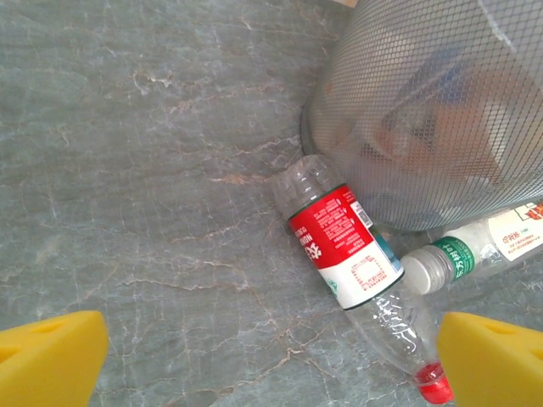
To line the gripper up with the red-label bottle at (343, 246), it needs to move 0.057 meters right.
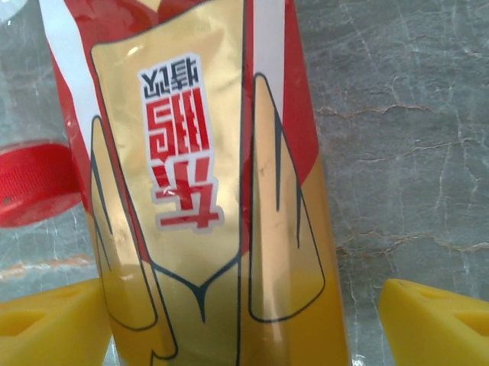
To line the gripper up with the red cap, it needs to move 0.069 meters left.
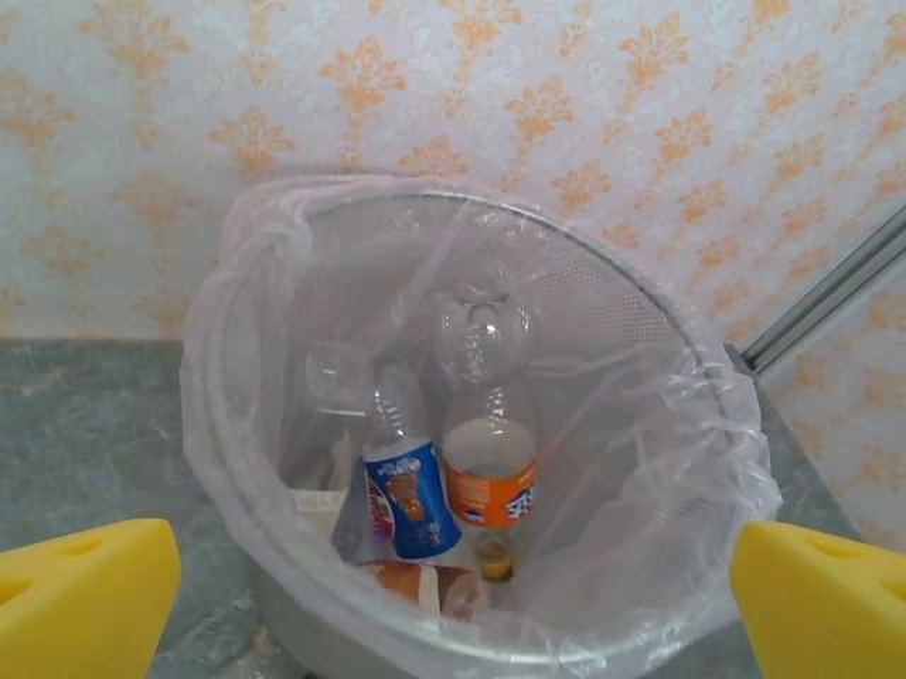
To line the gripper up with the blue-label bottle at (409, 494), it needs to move 0.031 meters left.
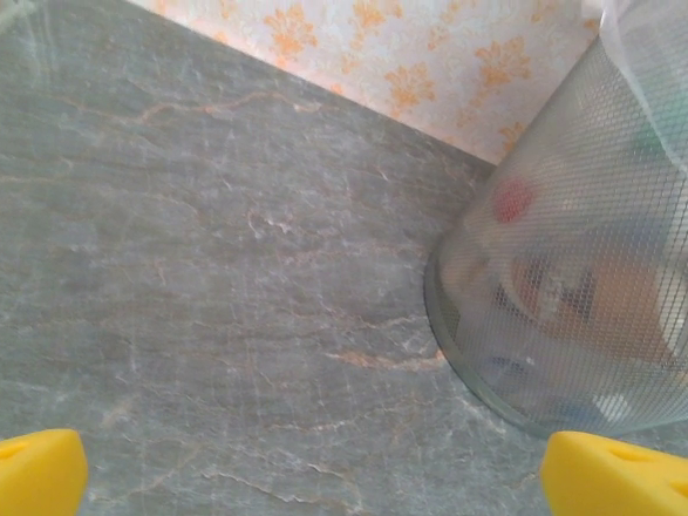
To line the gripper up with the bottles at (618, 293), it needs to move 0.165 meters right.
